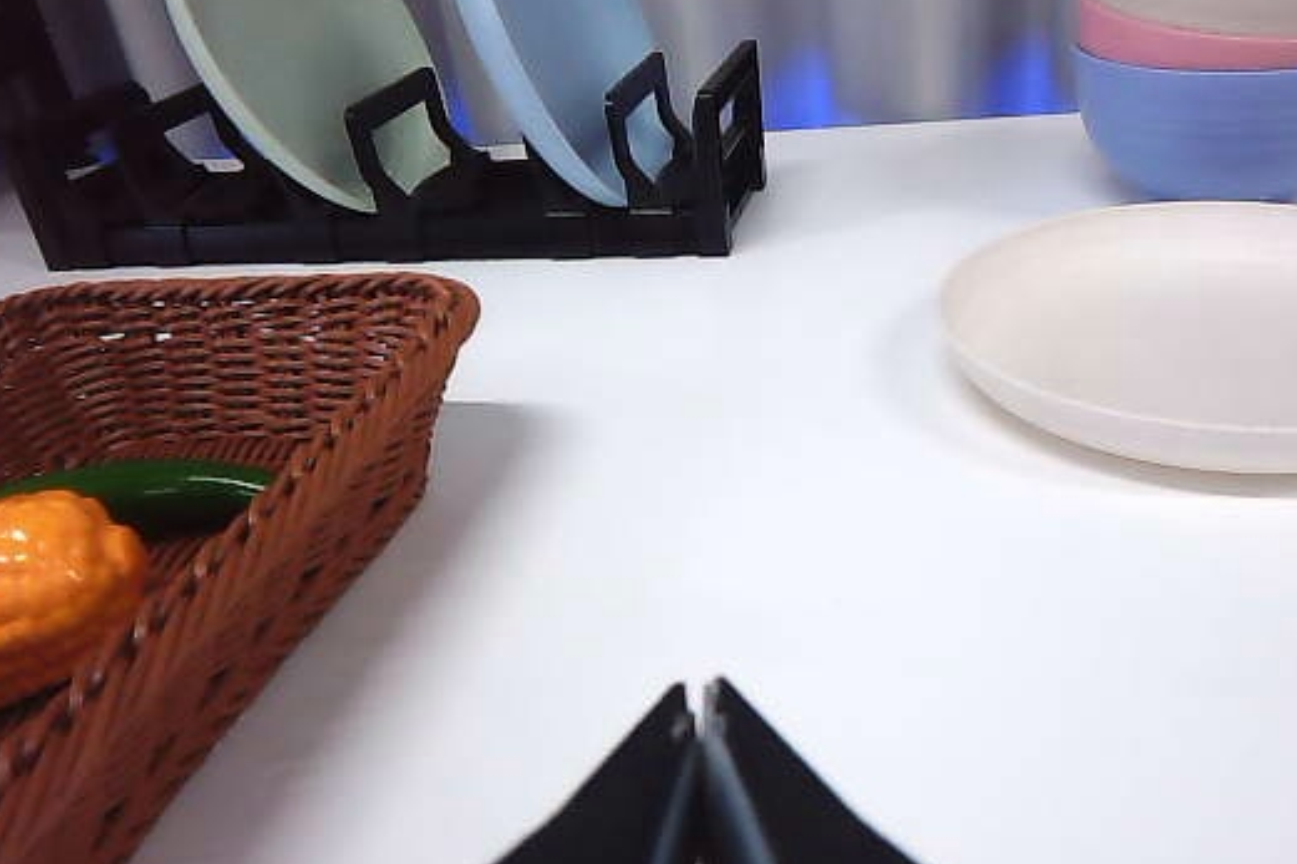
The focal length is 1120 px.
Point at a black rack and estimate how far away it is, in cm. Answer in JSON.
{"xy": [110, 192], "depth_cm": 66.2}
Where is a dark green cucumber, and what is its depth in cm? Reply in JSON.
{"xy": [153, 496], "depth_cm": 34.3}
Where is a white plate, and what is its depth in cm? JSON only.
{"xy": [1238, 337], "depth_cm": 42.2}
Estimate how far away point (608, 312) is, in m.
0.52
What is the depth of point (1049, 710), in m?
0.28
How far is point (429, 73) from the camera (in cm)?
64.9
